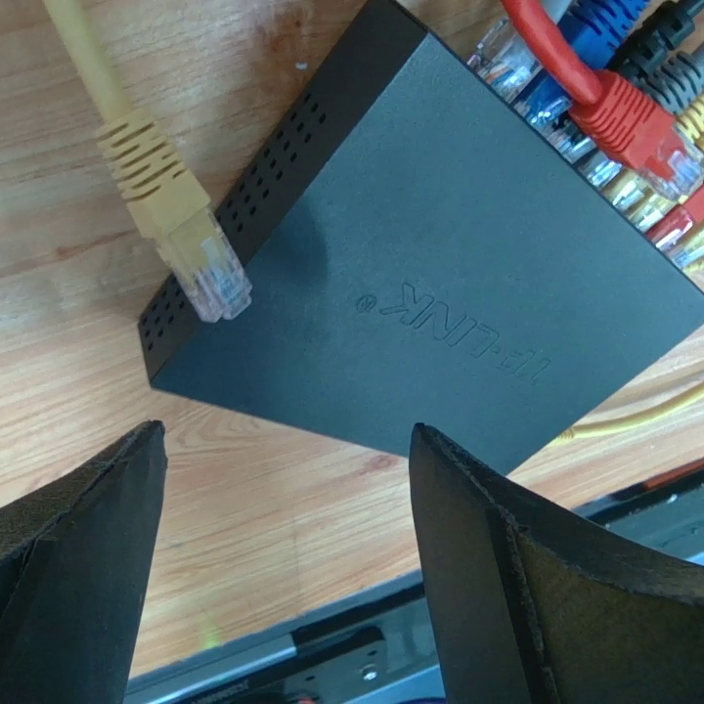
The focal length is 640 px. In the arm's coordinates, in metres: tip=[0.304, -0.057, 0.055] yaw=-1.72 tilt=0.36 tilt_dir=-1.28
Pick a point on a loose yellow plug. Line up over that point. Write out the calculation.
Loose yellow plug: at (192, 249)
Going straight down, the gripper lands at: (258, 374)
Offset right in the picture ≈ -0.015 m
Offset up in the picture ≈ 0.044 m
Picture right, in the arm's axes = (cos(yaw), sin(yaw)) = (cos(-1.72), sin(-1.72)) = (-0.149, -0.989)
Picture up, in the arm's axes = (-sin(yaw), cos(yaw)) = (0.989, -0.149)
Move = offset right · picture right + offset up · picture up = -0.015 · (-0.149, -0.989) + 0.044 · (0.989, -0.149) = (0.046, 0.008) m
Goal = tip + move = (0.304, -0.057) + (0.046, 0.008) = (0.350, -0.049) m
Distance to move = √(0.046² + 0.008²) = 0.047 m
Already lined up (within 0.02 m)? 0.047 ≥ 0.02, so no
